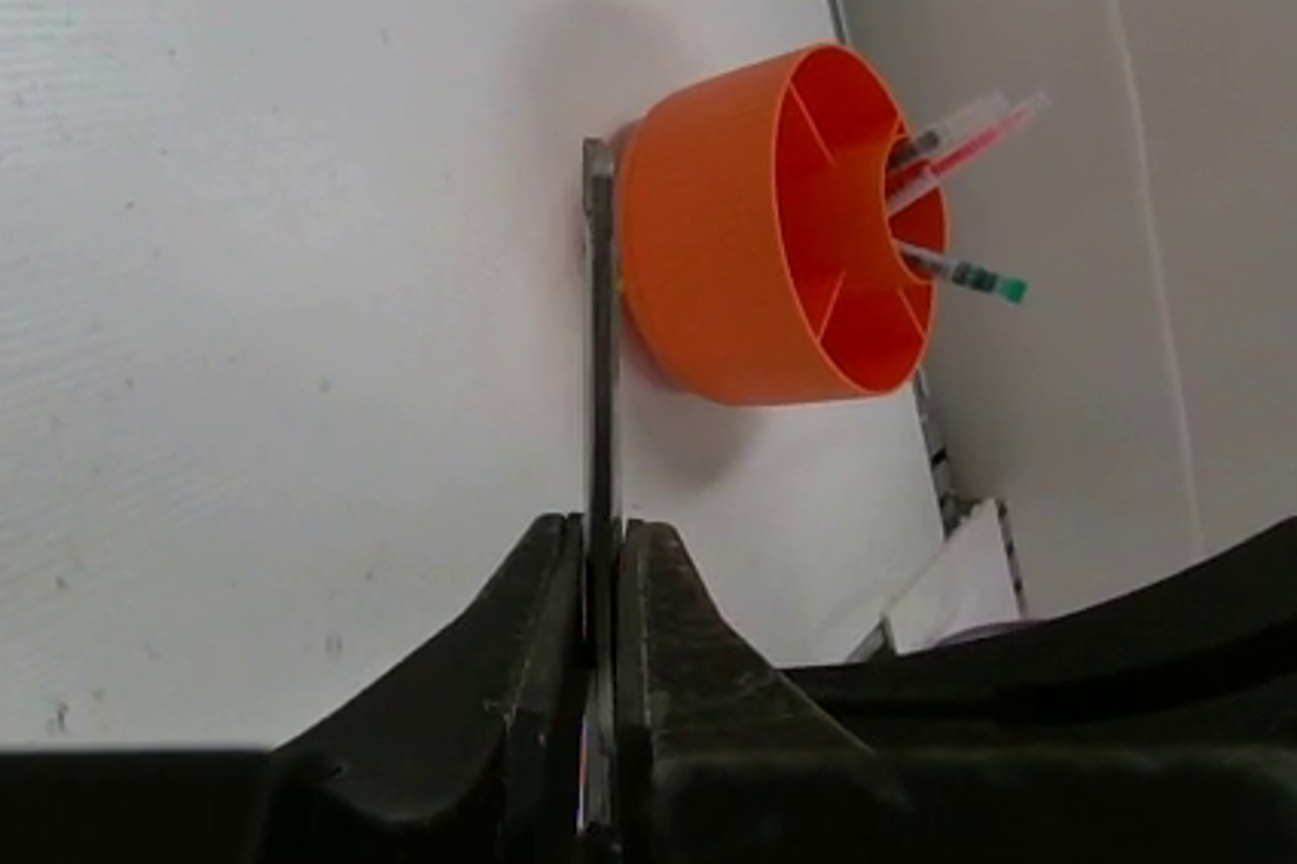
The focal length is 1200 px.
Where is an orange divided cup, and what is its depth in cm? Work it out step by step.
Location: (773, 288)
Endpoints: (774, 58), (791, 399)
Size in pixels = sqrt((791 - 774)**2 + (399 - 58)**2) = 341 px
Real size ~ 13.6 cm
Distance from the camera = focal length * real size / size in pixels = 1200 * 13.6 / 341 = 47.9 cm
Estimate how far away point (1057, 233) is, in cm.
76.1
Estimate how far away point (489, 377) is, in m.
0.449
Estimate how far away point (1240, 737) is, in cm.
17.2
